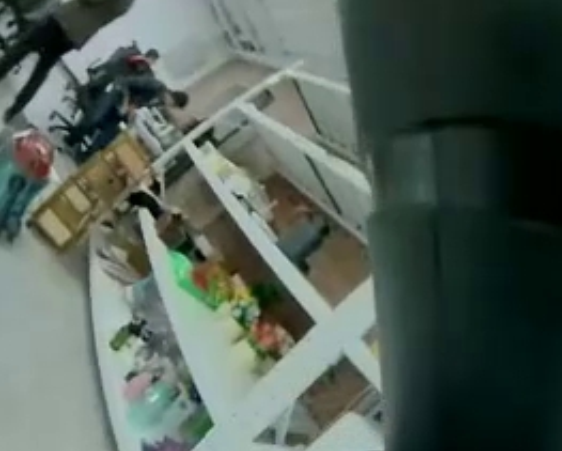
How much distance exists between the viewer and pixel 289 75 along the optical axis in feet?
8.24

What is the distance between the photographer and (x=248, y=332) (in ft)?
4.90

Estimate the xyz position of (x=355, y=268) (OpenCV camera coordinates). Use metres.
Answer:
(0.421, 0.244, 1.879)

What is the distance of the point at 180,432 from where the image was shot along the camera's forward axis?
4.164 ft

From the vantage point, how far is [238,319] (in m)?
1.57

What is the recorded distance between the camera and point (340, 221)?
2193mm

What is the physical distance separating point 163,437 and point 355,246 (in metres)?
1.41

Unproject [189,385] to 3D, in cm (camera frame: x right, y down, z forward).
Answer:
(-41.7, 62.5, 133.2)

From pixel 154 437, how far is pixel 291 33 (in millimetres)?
5001

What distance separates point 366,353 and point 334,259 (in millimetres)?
1167

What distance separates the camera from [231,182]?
209.1 centimetres

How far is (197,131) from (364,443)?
233.2cm

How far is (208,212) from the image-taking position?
3043 millimetres

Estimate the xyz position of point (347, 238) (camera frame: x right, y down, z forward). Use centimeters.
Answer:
(40.5, 7.5, 206.6)

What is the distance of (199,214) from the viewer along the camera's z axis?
10.132 ft

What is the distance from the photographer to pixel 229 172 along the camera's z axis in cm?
212.8

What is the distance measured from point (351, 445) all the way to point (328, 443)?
0.07 m
